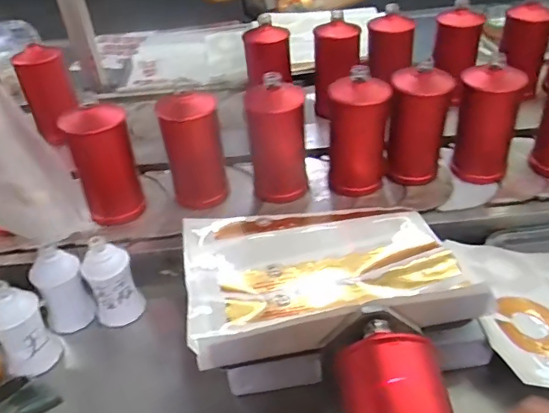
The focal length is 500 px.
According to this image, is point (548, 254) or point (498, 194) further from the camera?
point (498, 194)

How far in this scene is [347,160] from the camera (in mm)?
770

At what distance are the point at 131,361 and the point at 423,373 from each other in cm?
42.2

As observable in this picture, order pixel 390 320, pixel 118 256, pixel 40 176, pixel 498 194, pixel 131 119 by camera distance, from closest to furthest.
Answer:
pixel 390 320, pixel 40 176, pixel 118 256, pixel 498 194, pixel 131 119

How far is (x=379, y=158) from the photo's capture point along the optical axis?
78.1 centimetres

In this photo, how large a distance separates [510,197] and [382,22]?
395mm

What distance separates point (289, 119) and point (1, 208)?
380 mm

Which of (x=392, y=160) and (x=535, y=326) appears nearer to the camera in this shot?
(x=535, y=326)

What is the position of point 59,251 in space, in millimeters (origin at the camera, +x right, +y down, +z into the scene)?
(-255, 54, 598)

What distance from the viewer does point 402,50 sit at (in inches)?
38.15

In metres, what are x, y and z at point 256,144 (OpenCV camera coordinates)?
(-0.026, -0.093, 0.755)

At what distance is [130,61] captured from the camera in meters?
1.328

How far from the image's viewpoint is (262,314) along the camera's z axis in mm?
565

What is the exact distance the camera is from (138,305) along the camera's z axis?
651mm

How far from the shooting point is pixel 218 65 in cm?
128.1

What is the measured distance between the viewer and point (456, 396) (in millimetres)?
548

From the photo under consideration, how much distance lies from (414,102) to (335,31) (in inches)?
9.66

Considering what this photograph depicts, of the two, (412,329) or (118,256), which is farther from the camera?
(118,256)

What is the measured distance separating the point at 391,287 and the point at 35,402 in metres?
0.418

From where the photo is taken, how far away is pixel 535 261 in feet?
2.155

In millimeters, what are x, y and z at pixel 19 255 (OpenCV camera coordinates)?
(-361, 69, 714)

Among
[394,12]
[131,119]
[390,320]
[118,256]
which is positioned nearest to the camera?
[390,320]

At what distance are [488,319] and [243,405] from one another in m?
0.280
